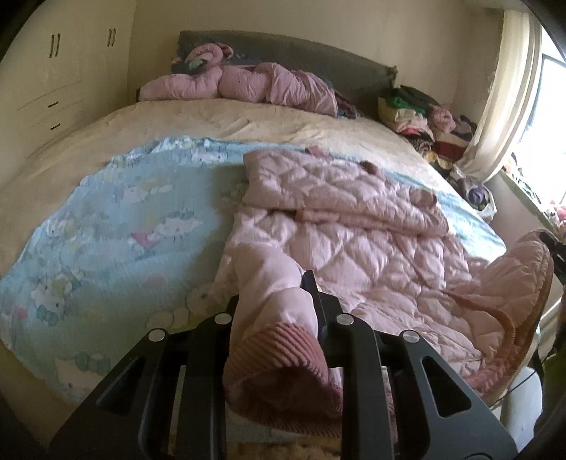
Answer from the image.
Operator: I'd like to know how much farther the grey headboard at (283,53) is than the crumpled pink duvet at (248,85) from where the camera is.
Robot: 14.0 in
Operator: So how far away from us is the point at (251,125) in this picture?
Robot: 31.8 in
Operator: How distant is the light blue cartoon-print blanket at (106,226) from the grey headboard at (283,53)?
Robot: 80.1 in
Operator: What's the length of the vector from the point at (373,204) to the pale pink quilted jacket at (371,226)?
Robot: 1.8 in
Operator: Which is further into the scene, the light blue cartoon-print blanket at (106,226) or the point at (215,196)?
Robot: The point at (215,196)
